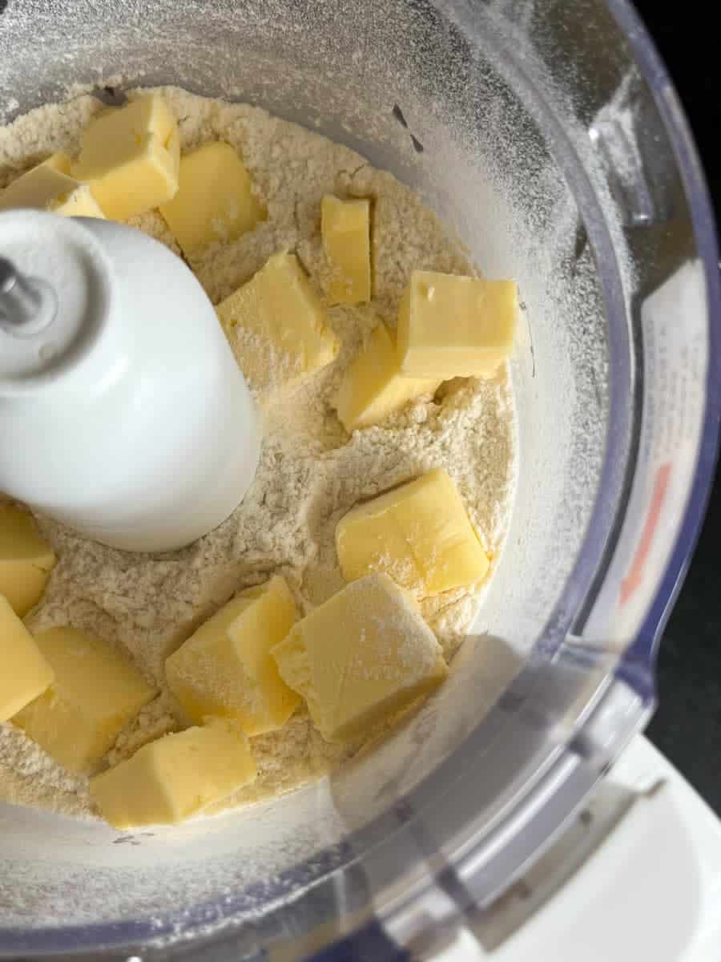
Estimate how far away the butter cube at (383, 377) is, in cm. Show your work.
Opposite edges: (382, 325), (348, 432)
Actual span ≈ 2.6 cm
Apparent span = √((382 − 348)² + (432 − 325)²) = 112 px
Focal length ≈ 990 px
Distance from the camera = focal length × actual span / apparent span = 990 × 2.6 / 112 = 23.0 cm
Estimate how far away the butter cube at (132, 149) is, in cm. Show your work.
Opposite edges: (134, 97), (133, 219)
Actual span ≈ 2.9 cm
Apparent span = √((134 − 133)² + (219 − 97)²) = 122 px
Distance from the camera = focal length × actual span / apparent span = 990 × 2.9 / 122 = 23.5 cm
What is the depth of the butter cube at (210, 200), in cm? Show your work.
Opposite edges: (185, 154), (228, 241)
Actual span ≈ 2.4 cm
Apparent span = √((228 − 185)² + (241 − 154)²) = 97 px
Distance from the camera = focal length × actual span / apparent span = 990 × 2.4 / 97 = 24.5 cm
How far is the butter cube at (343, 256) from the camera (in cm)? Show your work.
Opposite edges: (345, 199), (348, 304)
Actual span ≈ 2.5 cm
Apparent span = √((348 − 345)² + (304 − 199)²) = 105 px
Distance from the camera = focal length × actual span / apparent span = 990 × 2.5 / 105 = 23.6 cm
